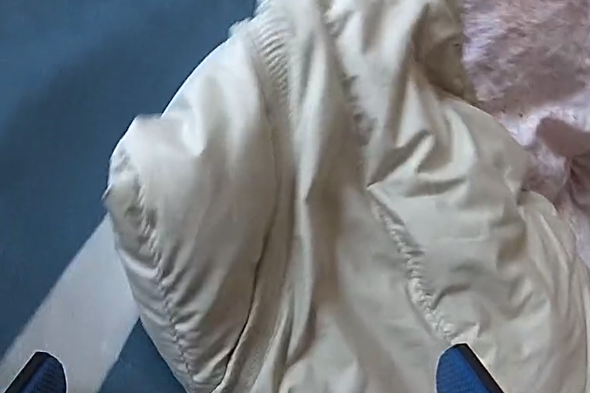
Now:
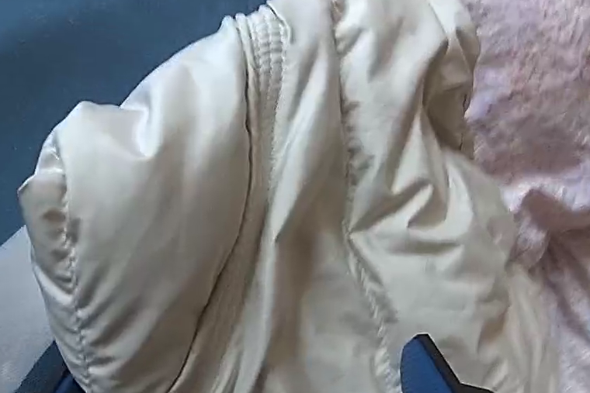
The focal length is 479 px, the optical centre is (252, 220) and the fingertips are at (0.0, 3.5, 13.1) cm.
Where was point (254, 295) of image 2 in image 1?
[296, 247]
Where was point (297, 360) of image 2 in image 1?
[341, 296]
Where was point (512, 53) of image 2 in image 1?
out of view
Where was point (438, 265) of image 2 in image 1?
[448, 200]
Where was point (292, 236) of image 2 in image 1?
[319, 195]
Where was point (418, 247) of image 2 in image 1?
[429, 188]
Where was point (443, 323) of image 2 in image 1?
[461, 249]
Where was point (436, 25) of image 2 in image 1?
out of view
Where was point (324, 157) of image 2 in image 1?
[335, 126]
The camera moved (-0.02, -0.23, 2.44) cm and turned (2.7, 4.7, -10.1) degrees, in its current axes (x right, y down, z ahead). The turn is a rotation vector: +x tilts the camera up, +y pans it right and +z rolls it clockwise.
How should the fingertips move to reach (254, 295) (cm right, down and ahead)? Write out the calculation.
In image 1: (296, 247)
Lens distortion: too large to triangulate
Estimated depth ≈ 10.6 cm
Right of the camera = (x − centre x) × depth ÷ focal length = (254 − 252) × 10.6 ÷ 479 = 0.0 cm
Down from the camera = (y − centre y) × depth ÷ focal length = (295 − 220) × 10.6 ÷ 479 = 1.7 cm
From the fingertips = (right, down, depth) − fingertips = (0.0, 1.7, 10.6) − (0.0, 3.5, 13.1) = (0.0, -1.8, -2.5) cm
Would closing now pinch that exact spot? no
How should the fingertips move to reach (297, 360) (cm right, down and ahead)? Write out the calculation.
In image 1: (341, 296)
Lens distortion: too large to triangulate
Estimated depth ≈ 11.3 cm
Right of the camera = (x − centre x) × depth ÷ focal length = (297 − 252) × 11.3 ÷ 479 = 1.1 cm
Down from the camera = (y − centre y) × depth ÷ focal length = (360 − 220) × 11.3 ÷ 479 = 3.3 cm
From the fingertips = (right, down, depth) − fingertips = (1.1, 3.3, 11.3) − (0.0, 3.5, 13.1) = (1.1, -0.2, -1.8) cm
Would closing now pinch that exact spot? yes
